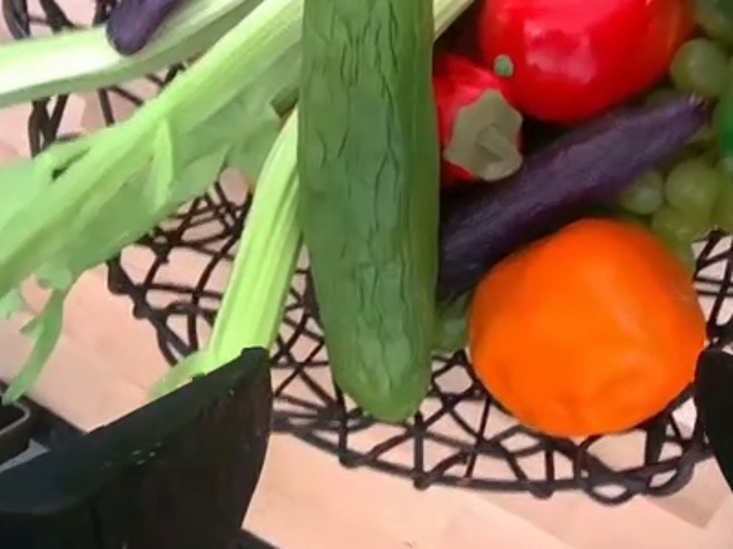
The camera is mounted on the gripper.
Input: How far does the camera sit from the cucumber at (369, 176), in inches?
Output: The depth is 6 inches.
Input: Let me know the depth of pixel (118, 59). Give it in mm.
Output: Close to 197 millimetres.
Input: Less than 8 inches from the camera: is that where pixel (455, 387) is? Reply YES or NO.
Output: NO
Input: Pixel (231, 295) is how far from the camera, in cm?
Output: 19 centimetres, roughly.
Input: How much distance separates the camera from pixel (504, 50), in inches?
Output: It's about 7 inches away.
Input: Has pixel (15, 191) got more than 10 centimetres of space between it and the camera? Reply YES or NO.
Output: YES
